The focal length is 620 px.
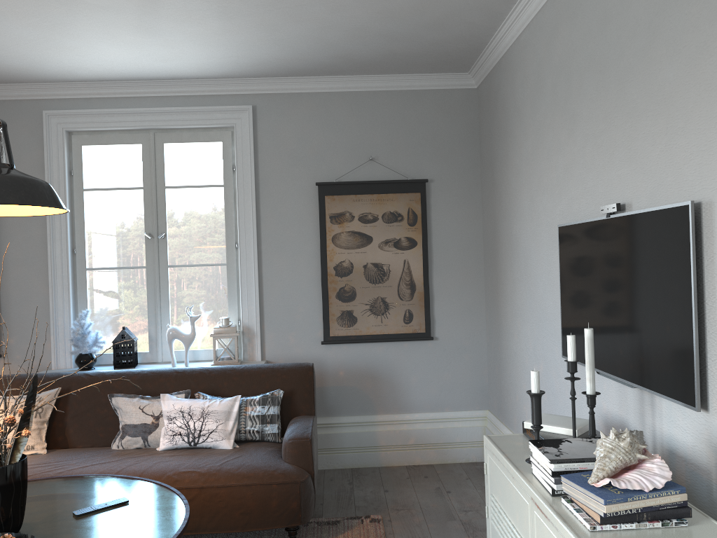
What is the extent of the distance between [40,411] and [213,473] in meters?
1.20

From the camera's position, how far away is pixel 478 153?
443 cm

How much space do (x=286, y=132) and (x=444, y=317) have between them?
173cm

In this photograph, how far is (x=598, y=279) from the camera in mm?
2427

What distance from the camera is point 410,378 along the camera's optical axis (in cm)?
441

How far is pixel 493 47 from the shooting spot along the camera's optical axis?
3774 mm

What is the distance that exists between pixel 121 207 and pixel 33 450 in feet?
5.61

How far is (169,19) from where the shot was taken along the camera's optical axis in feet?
10.6

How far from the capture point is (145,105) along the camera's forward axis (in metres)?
4.34

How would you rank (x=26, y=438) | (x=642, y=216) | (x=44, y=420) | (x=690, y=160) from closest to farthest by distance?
(x=690, y=160) → (x=642, y=216) → (x=26, y=438) → (x=44, y=420)

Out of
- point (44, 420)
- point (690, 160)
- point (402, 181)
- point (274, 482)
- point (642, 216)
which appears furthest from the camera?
point (402, 181)

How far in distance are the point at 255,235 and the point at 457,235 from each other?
4.67 feet

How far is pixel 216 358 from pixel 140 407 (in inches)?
30.0

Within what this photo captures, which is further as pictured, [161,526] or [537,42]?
[537,42]

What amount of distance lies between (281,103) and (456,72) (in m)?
1.24

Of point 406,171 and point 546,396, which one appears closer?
point 546,396

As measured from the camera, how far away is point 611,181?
2.37 meters

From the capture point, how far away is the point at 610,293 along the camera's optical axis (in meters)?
2.32

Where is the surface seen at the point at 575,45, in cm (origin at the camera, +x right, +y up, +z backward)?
(93, 94, -266)

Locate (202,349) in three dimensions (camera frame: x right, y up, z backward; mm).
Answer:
(-1108, -596, -4397)

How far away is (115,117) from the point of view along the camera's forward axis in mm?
4312

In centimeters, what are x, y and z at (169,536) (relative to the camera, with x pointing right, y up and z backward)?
(-67, -96, -220)

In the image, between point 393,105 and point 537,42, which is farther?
point 393,105
